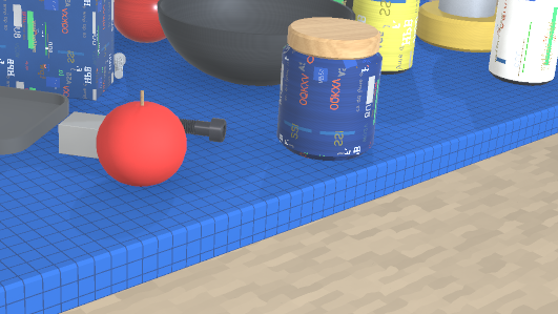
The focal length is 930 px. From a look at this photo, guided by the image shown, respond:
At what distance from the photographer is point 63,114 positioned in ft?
2.475

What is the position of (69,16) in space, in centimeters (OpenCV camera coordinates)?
(-17.5, -11.8, 77.5)

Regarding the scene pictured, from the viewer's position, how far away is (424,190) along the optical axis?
2.348m

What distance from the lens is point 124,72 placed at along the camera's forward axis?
2.881 feet

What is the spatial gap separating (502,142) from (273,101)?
20.7 cm

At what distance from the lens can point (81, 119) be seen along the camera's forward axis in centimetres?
69.5

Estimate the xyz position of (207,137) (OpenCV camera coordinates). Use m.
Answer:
(-0.057, -0.016, 0.740)

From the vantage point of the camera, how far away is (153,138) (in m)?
0.616

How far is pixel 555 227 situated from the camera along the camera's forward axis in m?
2.199

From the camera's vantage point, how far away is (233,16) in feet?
3.161

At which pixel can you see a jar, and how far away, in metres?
(329, 88), 0.682 metres

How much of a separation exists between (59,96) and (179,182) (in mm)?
176

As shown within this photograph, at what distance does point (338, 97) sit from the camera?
685mm

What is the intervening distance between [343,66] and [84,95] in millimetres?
248
